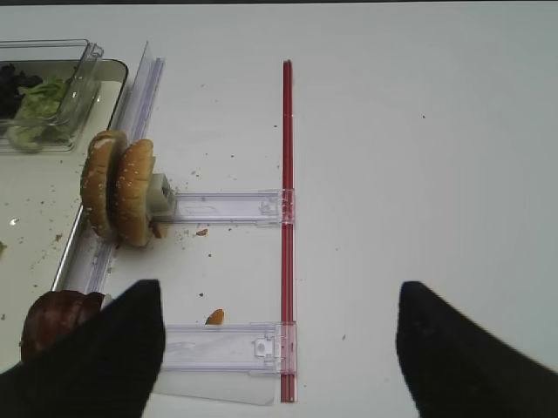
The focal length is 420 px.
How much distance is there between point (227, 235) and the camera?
392 millimetres

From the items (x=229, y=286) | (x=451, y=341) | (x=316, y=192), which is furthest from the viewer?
(x=316, y=192)

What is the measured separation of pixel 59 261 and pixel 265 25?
409mm

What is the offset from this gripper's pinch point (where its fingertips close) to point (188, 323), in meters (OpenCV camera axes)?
(-0.074, 0.070, 0.224)

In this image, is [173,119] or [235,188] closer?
[235,188]

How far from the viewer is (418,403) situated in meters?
0.10

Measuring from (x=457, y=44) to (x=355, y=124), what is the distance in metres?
0.20

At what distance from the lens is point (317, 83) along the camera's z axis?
519 mm

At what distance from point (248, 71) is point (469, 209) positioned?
0.30 m

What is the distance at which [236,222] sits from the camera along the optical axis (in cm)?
40.0

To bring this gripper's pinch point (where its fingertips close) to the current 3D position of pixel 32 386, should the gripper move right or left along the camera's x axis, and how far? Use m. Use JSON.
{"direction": "left", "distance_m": 0.040}

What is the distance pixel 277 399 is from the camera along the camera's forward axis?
30.9 centimetres

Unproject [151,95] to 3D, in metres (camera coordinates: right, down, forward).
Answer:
(-0.155, -0.120, 0.507)

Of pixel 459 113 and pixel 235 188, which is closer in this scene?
pixel 235 188

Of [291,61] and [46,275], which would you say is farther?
[291,61]

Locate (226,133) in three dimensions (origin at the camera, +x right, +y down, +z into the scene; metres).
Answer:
(-0.061, -0.069, 0.470)

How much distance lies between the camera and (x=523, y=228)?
39.2 centimetres

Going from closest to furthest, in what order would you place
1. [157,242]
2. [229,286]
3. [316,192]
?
[229,286]
[157,242]
[316,192]

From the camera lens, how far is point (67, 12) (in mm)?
615

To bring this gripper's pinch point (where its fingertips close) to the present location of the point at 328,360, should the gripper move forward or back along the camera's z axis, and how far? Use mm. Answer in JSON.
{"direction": "forward", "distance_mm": 205}

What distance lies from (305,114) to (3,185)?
322mm

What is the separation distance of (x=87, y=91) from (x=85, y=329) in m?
0.45

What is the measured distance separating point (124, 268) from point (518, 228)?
14.00 inches

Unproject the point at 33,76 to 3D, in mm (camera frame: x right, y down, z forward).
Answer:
(-296, -143, 512)

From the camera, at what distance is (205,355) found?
12.89 inches

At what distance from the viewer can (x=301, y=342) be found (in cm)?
33.3

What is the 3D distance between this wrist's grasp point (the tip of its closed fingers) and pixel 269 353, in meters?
0.23
